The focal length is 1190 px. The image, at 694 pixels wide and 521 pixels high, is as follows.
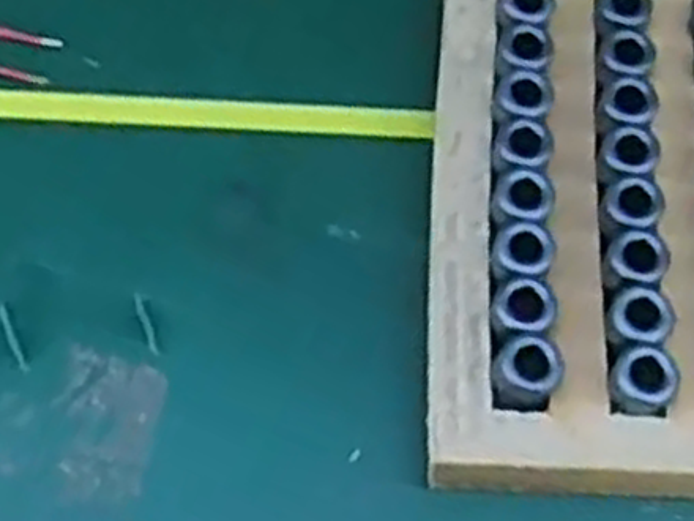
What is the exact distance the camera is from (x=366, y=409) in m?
0.34

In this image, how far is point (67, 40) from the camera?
405 millimetres

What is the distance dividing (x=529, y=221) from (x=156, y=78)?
14.1 centimetres

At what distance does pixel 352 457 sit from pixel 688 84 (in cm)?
15.5

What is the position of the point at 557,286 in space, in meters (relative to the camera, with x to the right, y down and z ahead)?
(0.060, 0.007, 0.335)

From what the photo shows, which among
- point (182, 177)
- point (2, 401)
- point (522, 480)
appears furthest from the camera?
point (182, 177)

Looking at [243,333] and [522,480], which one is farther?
[243,333]

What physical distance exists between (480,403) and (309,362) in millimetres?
58

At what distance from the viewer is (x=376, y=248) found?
0.37 metres

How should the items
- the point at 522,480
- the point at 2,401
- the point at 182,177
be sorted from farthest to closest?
the point at 182,177
the point at 2,401
the point at 522,480

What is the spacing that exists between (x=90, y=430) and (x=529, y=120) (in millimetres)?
154

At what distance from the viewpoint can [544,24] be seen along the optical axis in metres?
0.37

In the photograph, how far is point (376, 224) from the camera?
370mm

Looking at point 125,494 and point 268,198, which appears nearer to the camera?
point 125,494

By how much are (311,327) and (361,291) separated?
0.062 feet

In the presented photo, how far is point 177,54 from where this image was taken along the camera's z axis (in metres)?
0.40

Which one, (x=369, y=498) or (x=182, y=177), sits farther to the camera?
(x=182, y=177)

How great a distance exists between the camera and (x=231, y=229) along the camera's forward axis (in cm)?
37.2

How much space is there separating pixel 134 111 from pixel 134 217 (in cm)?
3.8

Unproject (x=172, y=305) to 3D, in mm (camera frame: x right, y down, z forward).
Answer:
(-52, 14, 362)

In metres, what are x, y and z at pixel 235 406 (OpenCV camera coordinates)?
(-0.032, 0.042, 0.345)

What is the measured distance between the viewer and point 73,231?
0.37 metres

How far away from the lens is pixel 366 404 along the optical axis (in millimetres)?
344
